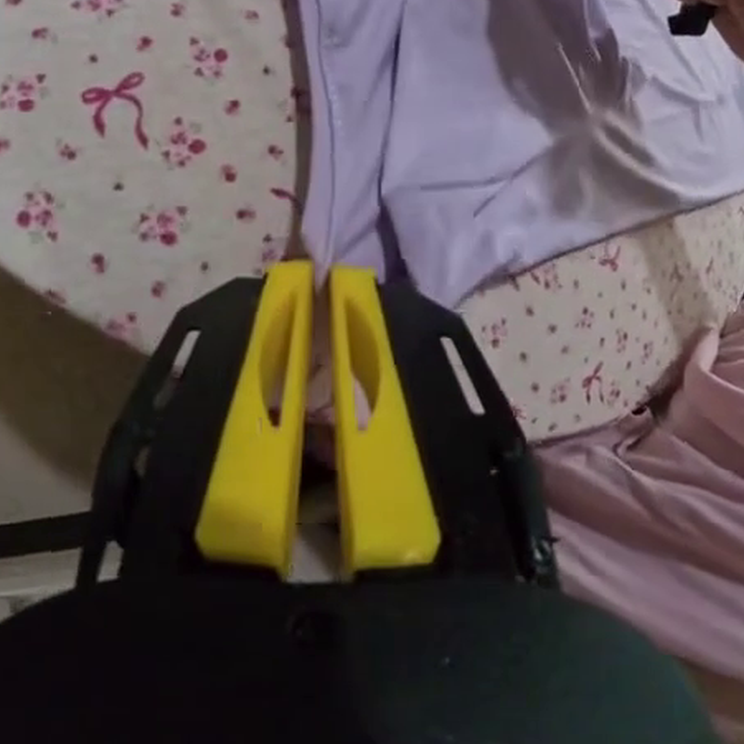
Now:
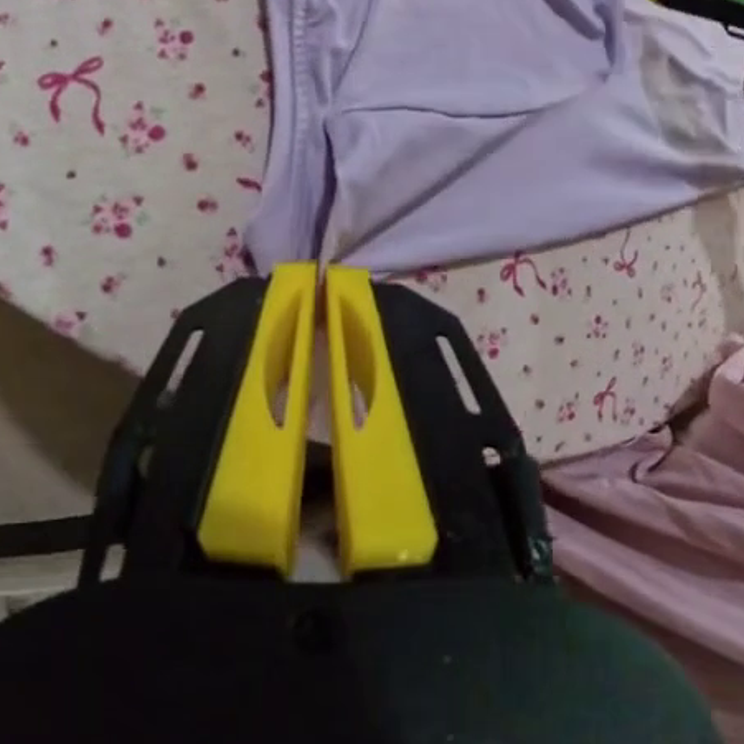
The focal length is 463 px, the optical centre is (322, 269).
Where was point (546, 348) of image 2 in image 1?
[540, 337]
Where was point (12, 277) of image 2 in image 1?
[63, 284]
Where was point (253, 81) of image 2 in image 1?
[283, 98]
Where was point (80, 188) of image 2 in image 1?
[127, 200]
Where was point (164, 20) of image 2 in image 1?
[199, 39]
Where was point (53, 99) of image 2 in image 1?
[97, 114]
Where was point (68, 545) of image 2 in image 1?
[67, 544]
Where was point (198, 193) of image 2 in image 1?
[237, 204]
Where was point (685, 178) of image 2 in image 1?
moved
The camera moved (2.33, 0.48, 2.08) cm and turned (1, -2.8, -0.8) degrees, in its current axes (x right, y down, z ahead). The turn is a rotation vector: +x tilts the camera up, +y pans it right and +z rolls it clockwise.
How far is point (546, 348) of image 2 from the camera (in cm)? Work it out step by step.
In image 1: (540, 337)
Lens distortion: too large to triangulate
Depth by eye ~ 25.5 cm
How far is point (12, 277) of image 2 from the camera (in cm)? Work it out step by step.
In image 1: (63, 284)
Lens distortion: too large to triangulate
Depth by eye ~ 15.9 cm
